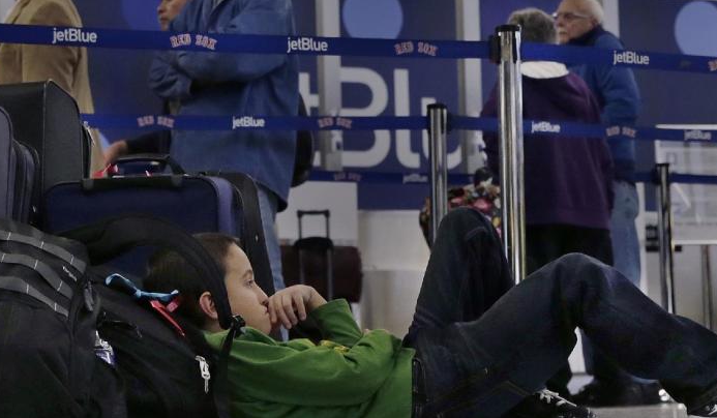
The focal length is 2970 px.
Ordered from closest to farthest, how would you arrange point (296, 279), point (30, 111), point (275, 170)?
point (30, 111) → point (275, 170) → point (296, 279)

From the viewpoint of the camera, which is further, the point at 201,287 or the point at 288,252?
the point at 288,252

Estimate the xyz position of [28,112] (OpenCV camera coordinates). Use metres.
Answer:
(-0.81, -0.24, 7.28)

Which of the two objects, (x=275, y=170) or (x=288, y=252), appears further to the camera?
(x=288, y=252)

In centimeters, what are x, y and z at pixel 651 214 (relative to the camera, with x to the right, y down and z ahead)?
(182, 4, 1852)

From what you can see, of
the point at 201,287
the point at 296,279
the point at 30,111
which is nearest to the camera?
the point at 201,287

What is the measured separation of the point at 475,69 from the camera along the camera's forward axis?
1703cm

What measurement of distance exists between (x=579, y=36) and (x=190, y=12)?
90.4 inches

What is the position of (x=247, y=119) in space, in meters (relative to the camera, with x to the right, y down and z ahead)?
(-0.40, -0.32, 10.75)

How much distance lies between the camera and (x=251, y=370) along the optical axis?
5.70 meters

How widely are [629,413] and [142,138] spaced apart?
4699 mm

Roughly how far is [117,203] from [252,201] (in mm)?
918

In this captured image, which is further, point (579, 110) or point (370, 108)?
point (370, 108)

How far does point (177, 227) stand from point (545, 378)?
0.88 meters

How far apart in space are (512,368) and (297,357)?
19.7 inches

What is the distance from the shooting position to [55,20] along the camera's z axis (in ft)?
37.4

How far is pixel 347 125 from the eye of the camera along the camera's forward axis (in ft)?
39.4

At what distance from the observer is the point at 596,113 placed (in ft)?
39.4

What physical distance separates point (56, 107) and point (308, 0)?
10578 mm

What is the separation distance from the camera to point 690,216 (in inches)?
717

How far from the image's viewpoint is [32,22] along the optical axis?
37.3ft

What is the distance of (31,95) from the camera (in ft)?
24.0

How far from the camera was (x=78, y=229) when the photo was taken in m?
5.86
